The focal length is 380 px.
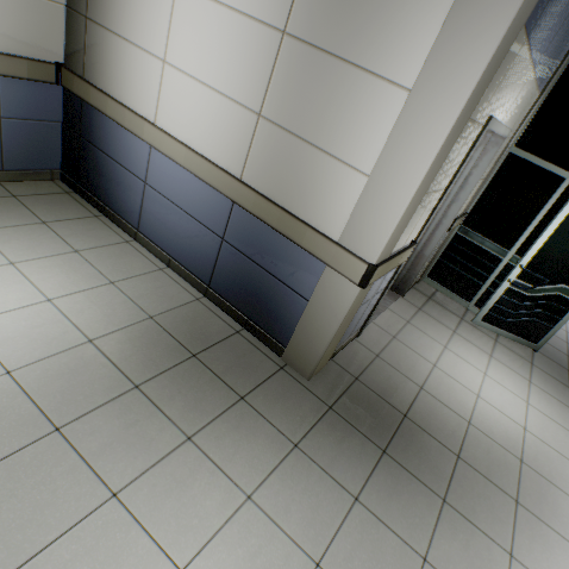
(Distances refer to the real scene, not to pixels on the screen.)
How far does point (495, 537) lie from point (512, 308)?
3.20 meters

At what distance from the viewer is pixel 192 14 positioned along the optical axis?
9.29ft

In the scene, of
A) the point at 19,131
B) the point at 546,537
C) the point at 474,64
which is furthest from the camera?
the point at 19,131

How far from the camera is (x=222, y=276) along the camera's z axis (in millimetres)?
3343

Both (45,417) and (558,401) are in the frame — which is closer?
(45,417)

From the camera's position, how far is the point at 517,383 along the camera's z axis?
13.8 ft

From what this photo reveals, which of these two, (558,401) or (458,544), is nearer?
(458,544)

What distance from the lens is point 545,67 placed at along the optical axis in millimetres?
3539

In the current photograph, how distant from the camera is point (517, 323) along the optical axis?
495cm

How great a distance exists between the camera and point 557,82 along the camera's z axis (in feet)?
14.2

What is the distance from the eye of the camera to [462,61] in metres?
1.96

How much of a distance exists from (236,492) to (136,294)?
1822mm

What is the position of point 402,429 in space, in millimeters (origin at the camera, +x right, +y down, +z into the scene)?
(959, 1174, 2980)

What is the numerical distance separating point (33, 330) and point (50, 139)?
242cm

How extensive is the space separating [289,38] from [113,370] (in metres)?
2.40

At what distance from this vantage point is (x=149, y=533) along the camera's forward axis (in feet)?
5.93

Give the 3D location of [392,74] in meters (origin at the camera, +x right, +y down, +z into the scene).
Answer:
(0.61, -1.16, 2.18)

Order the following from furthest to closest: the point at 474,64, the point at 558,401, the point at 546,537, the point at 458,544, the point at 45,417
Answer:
the point at 558,401 > the point at 546,537 > the point at 458,544 > the point at 45,417 > the point at 474,64

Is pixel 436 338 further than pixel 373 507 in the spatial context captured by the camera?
Yes

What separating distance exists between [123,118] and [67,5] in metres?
1.12

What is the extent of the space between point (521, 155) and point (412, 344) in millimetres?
2736

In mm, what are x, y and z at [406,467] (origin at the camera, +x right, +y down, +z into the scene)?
(891, 1337, 2673)

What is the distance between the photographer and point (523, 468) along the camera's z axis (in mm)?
3082
